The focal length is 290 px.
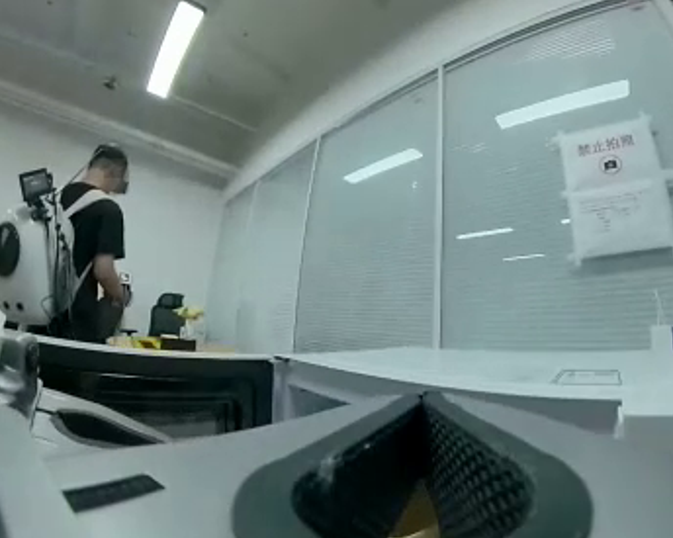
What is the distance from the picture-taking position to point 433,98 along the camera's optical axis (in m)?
1.279

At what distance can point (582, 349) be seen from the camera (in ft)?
2.140

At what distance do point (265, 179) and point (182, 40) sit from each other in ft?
4.379

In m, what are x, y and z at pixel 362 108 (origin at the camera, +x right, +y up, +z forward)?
(0.125, 0.997, 1.707)

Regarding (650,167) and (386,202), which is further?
(386,202)

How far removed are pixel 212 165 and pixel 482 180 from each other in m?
3.255

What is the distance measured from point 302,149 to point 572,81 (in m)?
1.917

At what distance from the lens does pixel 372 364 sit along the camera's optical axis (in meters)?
0.297

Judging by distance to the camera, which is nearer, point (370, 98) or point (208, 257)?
point (370, 98)

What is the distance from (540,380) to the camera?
163 mm

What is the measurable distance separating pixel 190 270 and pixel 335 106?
2.470 metres

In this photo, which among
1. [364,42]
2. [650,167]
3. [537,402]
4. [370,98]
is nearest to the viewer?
[537,402]

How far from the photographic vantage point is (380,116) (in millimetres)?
1586

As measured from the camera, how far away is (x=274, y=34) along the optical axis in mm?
2429

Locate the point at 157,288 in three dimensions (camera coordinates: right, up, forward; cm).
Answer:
(-196.8, -22.6, 322.0)

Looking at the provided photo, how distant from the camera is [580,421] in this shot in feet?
0.380

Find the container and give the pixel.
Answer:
[407,531]

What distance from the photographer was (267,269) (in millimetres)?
2312
